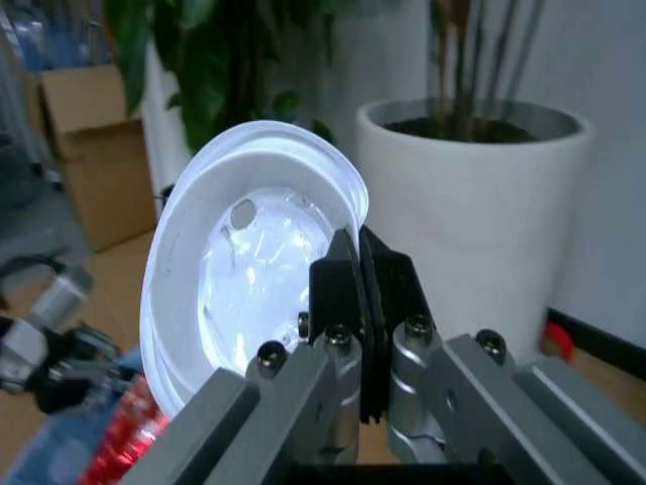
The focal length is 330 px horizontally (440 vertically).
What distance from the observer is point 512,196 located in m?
0.476

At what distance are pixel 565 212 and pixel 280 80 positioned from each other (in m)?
1.327

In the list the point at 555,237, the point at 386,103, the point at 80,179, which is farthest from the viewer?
the point at 80,179

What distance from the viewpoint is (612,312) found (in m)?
0.847

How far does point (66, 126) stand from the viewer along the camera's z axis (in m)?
1.214

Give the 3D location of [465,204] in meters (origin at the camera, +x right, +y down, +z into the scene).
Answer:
(0.223, -0.046, 0.495)

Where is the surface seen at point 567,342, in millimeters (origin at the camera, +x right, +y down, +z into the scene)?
(642, 188, 831)

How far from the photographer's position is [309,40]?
1371 mm

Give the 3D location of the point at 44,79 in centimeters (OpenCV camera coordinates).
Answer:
(-102.6, -46.4, 120.0)

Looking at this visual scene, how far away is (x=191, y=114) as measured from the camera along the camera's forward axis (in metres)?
0.873

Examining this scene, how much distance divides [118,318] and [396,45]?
1176 millimetres

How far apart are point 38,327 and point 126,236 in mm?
1261

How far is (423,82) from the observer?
1.056 metres

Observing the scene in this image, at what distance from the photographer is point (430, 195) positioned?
0.518 metres

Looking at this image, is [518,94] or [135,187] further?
[135,187]

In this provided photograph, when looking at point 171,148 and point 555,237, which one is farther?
point 171,148

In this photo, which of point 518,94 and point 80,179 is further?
point 80,179

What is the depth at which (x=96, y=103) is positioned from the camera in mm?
1270

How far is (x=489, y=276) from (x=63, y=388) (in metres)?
0.595

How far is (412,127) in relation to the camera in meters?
0.752

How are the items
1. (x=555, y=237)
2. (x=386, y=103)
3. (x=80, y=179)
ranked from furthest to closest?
(x=80, y=179) > (x=386, y=103) > (x=555, y=237)

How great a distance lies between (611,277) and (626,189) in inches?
6.89

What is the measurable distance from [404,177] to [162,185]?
1173 millimetres
